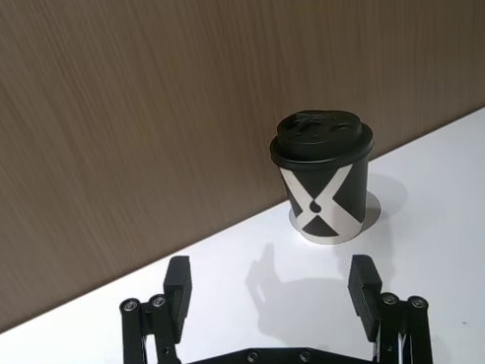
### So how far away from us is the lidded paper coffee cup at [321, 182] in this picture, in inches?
12.3 inches

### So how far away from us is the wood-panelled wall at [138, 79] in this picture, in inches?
13.1 inches

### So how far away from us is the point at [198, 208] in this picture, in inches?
15.8 inches

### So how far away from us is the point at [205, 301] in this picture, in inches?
13.0 inches

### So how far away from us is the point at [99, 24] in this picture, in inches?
12.0 inches

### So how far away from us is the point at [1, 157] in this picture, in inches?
12.2 inches

